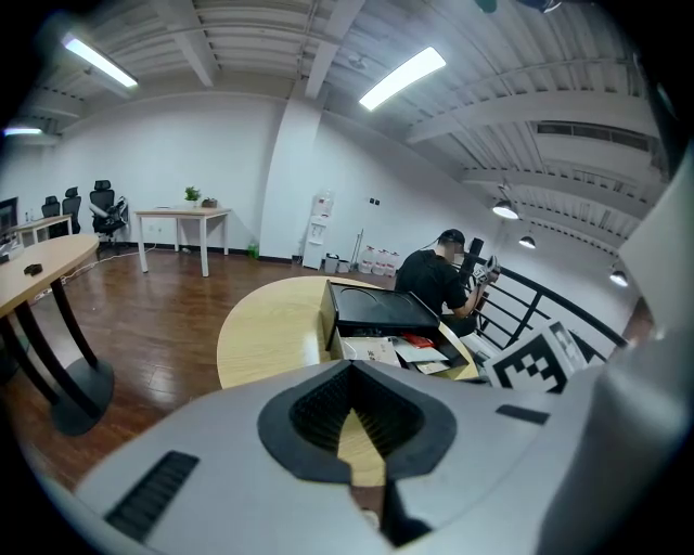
[request] What depth would a depth sensor at the camera report for the box at 380,309? Reply in plain English.
[reply] Around 0.3 m.
[request] I'd like the distance from the camera to the spot at 321,223. Reply in plain English.
[reply] About 2.4 m from the camera.
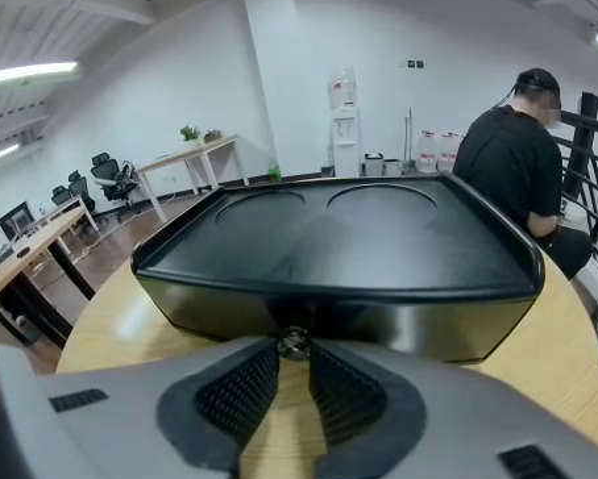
[request] What depth would a depth sensor at the camera report for the spot at 341,159? Reply in plain English.
[reply] Around 2.3 m.
[request] I'd like the distance from the camera to the spot at 269,61. Reply in plain English.
[reply] About 1.8 m from the camera.
